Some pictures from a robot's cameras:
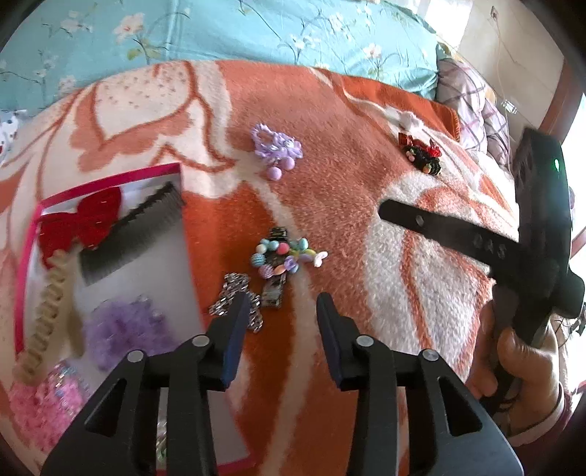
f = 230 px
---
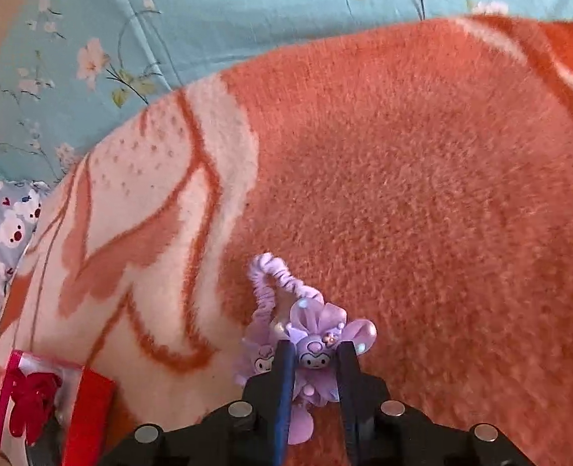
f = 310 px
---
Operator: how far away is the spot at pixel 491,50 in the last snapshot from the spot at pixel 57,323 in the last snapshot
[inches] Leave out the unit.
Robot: 19.3
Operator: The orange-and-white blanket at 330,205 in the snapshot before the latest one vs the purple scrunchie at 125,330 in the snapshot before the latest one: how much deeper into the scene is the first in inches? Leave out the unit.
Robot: 5.2
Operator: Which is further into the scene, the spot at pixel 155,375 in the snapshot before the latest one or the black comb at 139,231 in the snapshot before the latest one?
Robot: black comb at 139,231 in the snapshot before the latest one
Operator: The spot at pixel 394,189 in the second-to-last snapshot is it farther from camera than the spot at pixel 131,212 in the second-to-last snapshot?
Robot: yes
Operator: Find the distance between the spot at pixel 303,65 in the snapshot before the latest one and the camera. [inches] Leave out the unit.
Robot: 16.1
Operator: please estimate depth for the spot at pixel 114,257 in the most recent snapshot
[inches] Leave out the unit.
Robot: 10.5
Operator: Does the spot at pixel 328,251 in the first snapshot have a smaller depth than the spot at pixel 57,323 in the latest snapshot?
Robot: yes
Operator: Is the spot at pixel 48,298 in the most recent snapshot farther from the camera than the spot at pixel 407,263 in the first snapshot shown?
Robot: yes
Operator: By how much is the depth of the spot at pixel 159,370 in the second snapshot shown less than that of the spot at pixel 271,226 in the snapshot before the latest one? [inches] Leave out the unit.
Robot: 2.5
